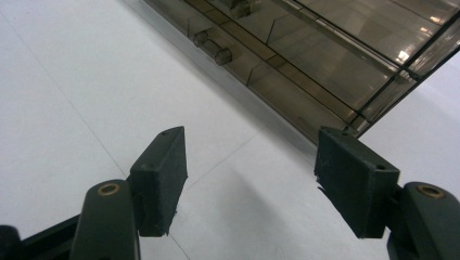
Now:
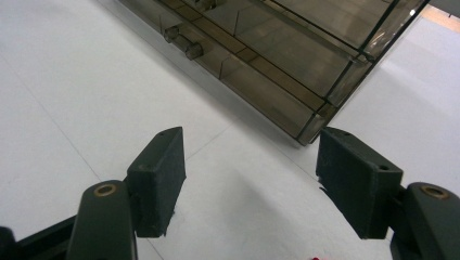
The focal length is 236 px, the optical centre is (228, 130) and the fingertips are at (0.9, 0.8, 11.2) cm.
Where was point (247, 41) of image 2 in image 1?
[279, 50]
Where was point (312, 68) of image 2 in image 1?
[348, 81]
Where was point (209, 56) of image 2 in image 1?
[238, 62]
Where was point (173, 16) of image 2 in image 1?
[202, 20]
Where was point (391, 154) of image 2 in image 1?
[415, 169]
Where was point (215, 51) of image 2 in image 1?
[244, 57]
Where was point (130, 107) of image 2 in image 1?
[158, 110]
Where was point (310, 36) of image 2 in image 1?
[349, 48]
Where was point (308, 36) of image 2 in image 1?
[346, 48]
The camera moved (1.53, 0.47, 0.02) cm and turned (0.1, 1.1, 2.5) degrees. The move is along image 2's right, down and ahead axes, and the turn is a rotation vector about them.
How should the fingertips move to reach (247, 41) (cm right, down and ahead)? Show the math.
Same point in image 1: (279, 50)
Lens distortion: small
Without the rotation = (279, 50) rotated by (-0.1, -1.1, -2.5) degrees = (271, 49)
Shift in x = 271 - 247 = 24 px
Pixels from centre = 271 - 228 = 43 px
Depth = (focal length × move right - pixels from centre × move ahead) / shift = (236 × 1.53 - 43 × 0.02) / 24 = (361.08 - 0.86) / 24 = 360.22 / 24 = 15.0 cm
Right of the camera = (x - centre x) × depth / focal length = (247 - 228) × 15.0 / 236 = 1.2 cm
Down from the camera = (y - centre y) × depth / focal length = (41 - 130) × 15.0 / 236 = -5.7 cm
Offset = (right, down, depth) - fingertips = (1.2, -5.7, 15.0) - (0.9, 0.8, 11.2) = (0.3, -6.5, 3.8) cm
Between the fingers? no
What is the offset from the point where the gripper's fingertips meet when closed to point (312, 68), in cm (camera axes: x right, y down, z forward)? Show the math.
Same point in image 1: (348, 81)
Lens distortion: small
Without the rotation = (348, 81) rotated by (-0.1, -1.1, -2.5) degrees = (340, 77)
Shift in x = 340 - 312 = 28 px
Pixels from centre = 340 - 228 = 112 px
Depth = (focal length × move right - pixels from centre × move ahead) / shift = (236 × 1.53 - 112 × 0.02) / 28 = (361.08 - 2.24) / 28 = 358.84 / 28 = 12.8 cm
Right of the camera = (x - centre x) × depth / focal length = (312 - 228) × 12.8 / 236 = 4.6 cm
Down from the camera = (y - centre y) × depth / focal length = (68 - 130) × 12.8 / 236 = -3.4 cm
Offset = (right, down, depth) - fingertips = (4.6, -3.4, 12.8) - (0.9, 0.8, 11.2) = (3.7, -4.2, 1.6) cm
Between the fingers? no
